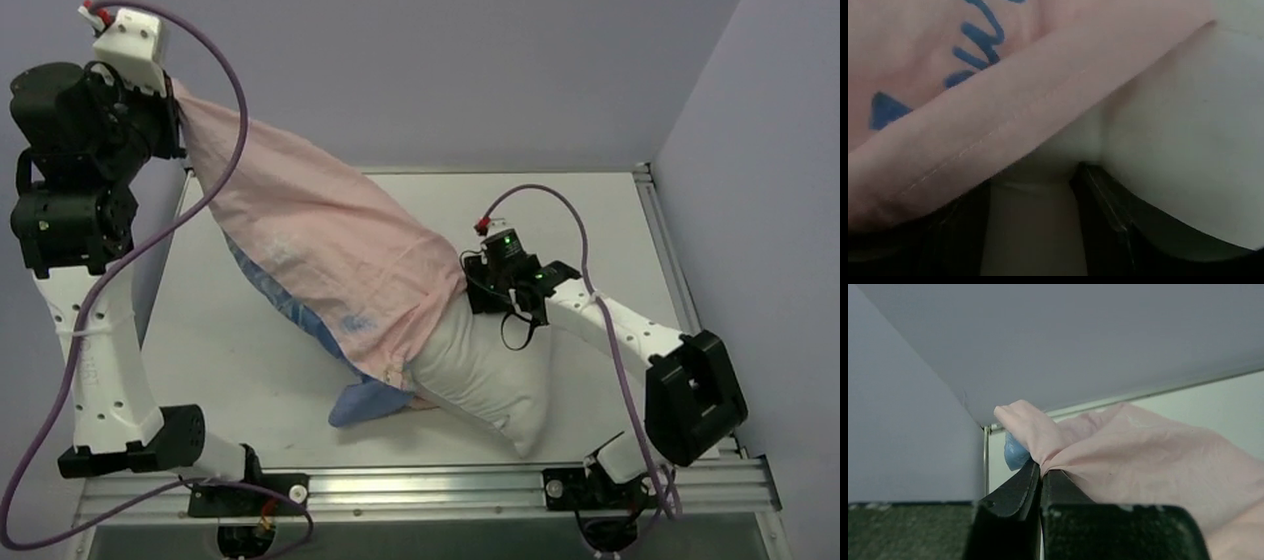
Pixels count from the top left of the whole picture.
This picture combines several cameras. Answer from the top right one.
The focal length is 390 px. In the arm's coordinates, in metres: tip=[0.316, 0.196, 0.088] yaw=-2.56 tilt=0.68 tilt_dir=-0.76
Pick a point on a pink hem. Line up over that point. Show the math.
Pink hem: at (1017, 111)
Where the gripper would land: (1025, 174)
Offset right in the image ≈ 0.002 m
Offset up in the image ≈ 0.029 m
Image right, in the arm's axes = (cos(yaw), sin(yaw)) = (cos(-2.56), sin(-2.56)) = (-0.836, -0.549)
Image up, in the arm's axes = (-sin(yaw), cos(yaw)) = (0.549, -0.836)
Move = offset right · image right + offset up · image up = 0.002 · (-0.836, -0.549) + 0.029 · (0.549, -0.836) = (0.014, -0.025) m
Goal = tip + move = (0.316, 0.196) + (0.014, -0.025) = (0.330, 0.171) m
Length of the move = √(0.014² + (-0.025)²) = 0.029 m
Already lined up (within 0.02 m)? 0.029 ≥ 0.02, so no
